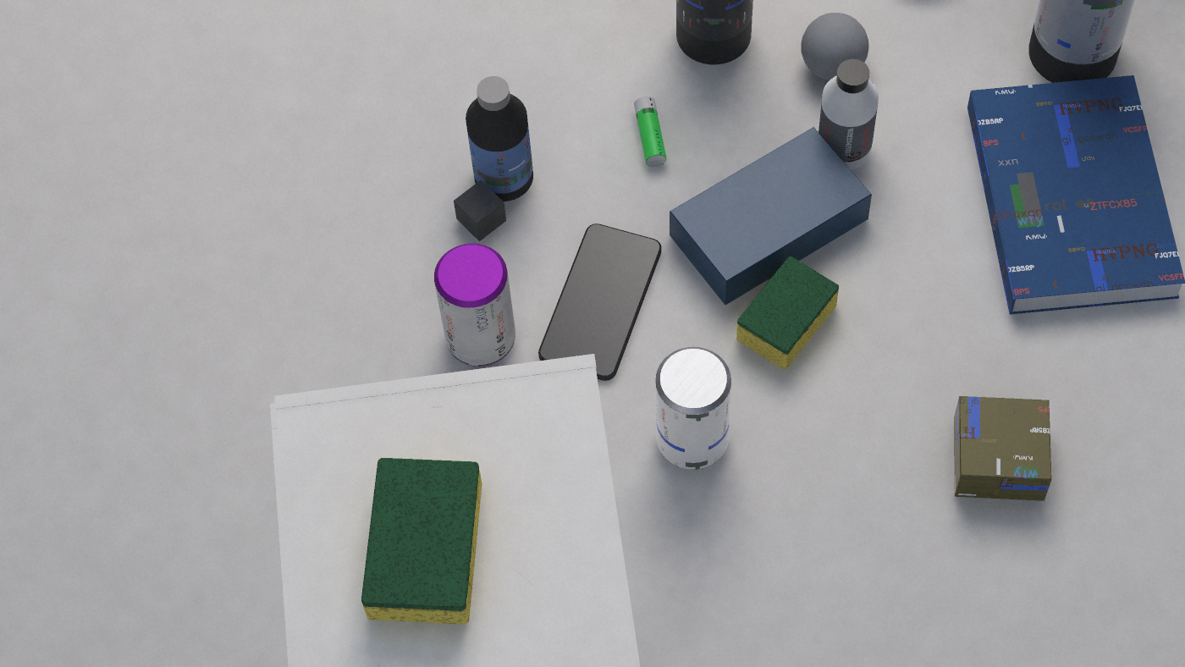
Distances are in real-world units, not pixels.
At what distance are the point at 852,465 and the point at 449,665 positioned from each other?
68.6 centimetres

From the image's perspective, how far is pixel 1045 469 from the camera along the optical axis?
1970 millimetres

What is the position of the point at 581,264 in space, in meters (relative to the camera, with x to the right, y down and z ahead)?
(-0.010, -0.066, 2.129)

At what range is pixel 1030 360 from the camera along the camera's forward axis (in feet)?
6.805

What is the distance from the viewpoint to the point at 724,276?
6.805ft

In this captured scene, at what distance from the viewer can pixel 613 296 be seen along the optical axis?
2.111 metres

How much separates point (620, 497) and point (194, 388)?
1.359ft

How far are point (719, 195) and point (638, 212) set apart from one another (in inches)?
3.58

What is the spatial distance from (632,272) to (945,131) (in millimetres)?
347

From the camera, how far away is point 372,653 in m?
1.441

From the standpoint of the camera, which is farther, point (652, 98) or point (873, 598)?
point (652, 98)

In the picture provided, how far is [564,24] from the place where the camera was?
7.457 ft

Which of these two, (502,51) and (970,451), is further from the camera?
(502,51)

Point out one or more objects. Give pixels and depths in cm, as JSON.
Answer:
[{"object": "bottle", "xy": [850, 113], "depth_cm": 209.7}, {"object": "sponge", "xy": [422, 541], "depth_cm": 144.4}]

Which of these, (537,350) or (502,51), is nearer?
(537,350)

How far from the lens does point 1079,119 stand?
2.162m

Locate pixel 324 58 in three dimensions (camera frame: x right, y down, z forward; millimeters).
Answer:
(-271, -278, 2263)

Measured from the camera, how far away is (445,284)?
6.537 feet
